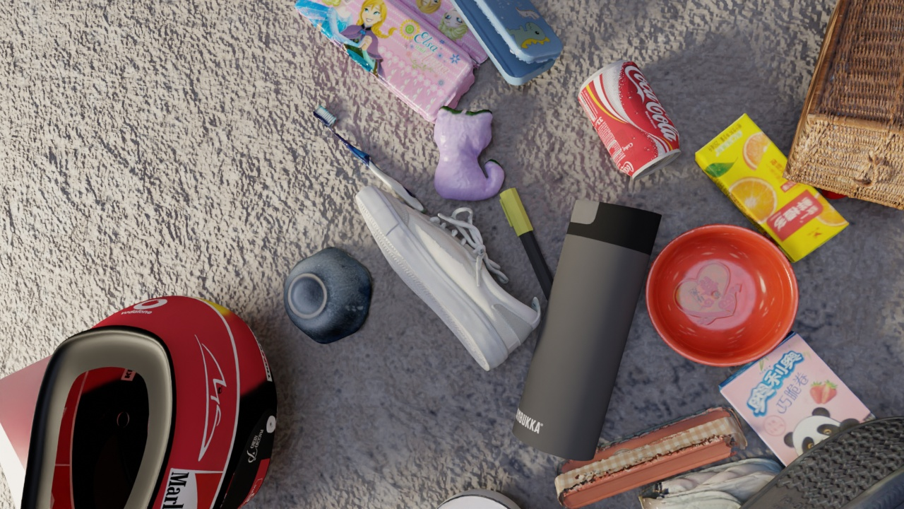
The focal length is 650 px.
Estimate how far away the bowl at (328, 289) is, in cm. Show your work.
Opposite edges: (329, 247), (329, 343)
Actual size parallel to the image plane ≈ 10.9 cm
Size in pixels = 343 - 247 = 96 px
Distance = focal length × actual size / size in pixels = 650 × 10.9 / 96 = 73.8 cm
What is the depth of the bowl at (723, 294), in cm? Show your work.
Opposite edges: (645, 294), (799, 295)
Actual size parallel to the image plane ≈ 14.5 cm
Size in pixels = √((799 - 645)² + (295 - 294)²) = 154 px
Distance = focal length × actual size / size in pixels = 650 × 14.5 / 154 = 61.2 cm
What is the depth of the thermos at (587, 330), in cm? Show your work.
Opposite edges: (620, 205), (551, 453)
Actual size parallel to the image plane ≈ 24.9 cm
Size in pixels = √((620 - 551)² + (453 - 205)²) = 257 px
Distance = focal length × actual size / size in pixels = 650 × 24.9 / 257 = 63.0 cm
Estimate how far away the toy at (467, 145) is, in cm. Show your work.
Opposite edges: (468, 111), (468, 201)
Actual size parallel to the image plane ≈ 9.6 cm
Size in pixels = 201 - 111 = 90 px
Distance = focal length × actual size / size in pixels = 650 × 9.6 / 90 = 69.3 cm
